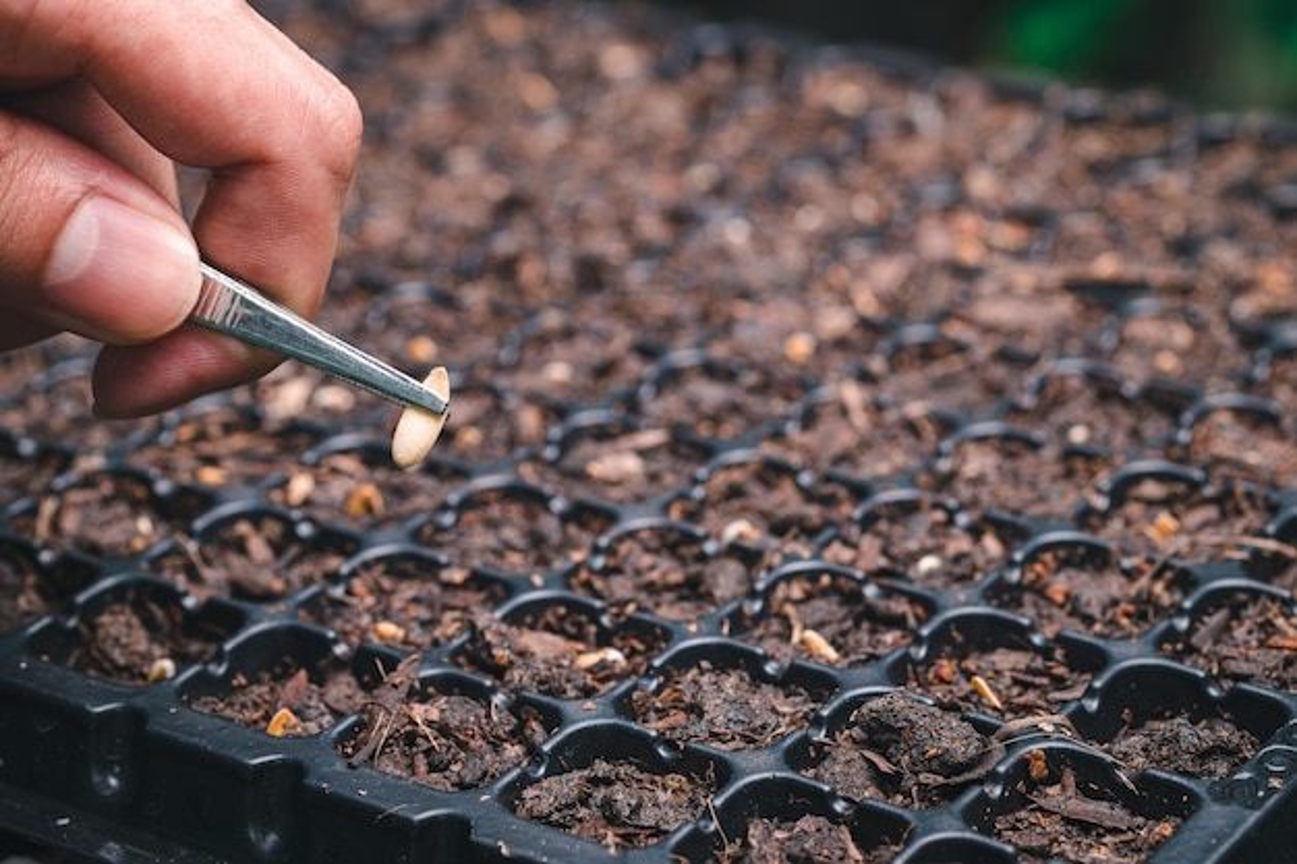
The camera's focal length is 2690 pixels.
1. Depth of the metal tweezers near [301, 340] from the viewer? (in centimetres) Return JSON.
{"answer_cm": 32.7}
